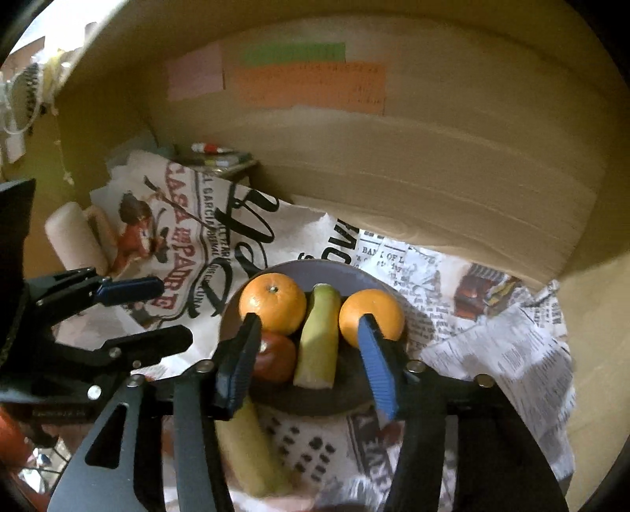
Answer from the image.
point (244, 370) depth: 9 cm
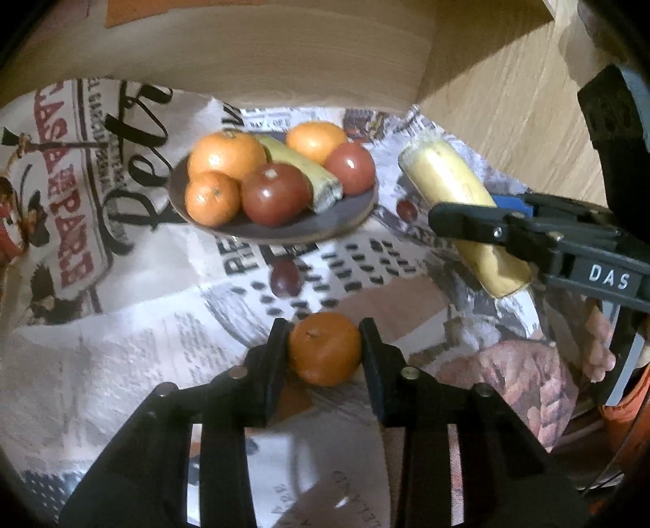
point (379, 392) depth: 7 cm
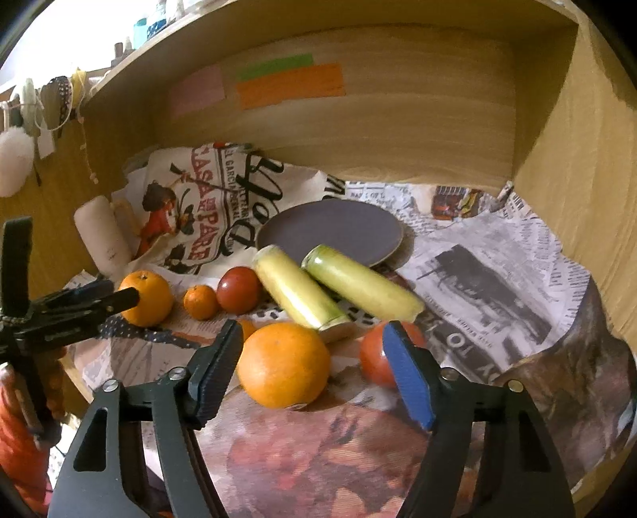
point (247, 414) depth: 15 cm
